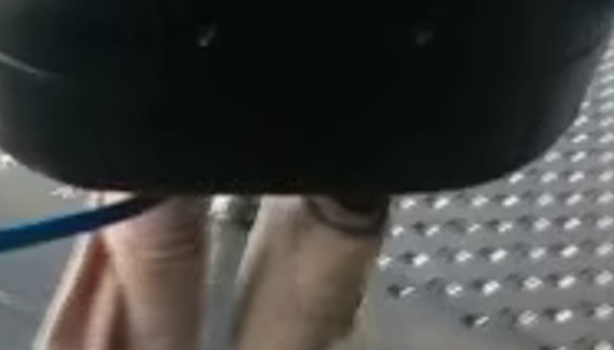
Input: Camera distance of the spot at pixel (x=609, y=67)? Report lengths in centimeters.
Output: 50.1 centimeters
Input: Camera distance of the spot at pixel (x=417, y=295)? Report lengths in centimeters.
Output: 26.6 centimeters
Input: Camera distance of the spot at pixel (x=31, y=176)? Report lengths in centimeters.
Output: 26.0 centimeters
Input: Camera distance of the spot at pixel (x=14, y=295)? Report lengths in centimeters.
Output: 21.3 centimeters
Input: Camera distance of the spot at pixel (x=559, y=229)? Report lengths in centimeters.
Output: 32.7 centimeters
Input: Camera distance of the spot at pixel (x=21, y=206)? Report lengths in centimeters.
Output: 24.6 centimeters
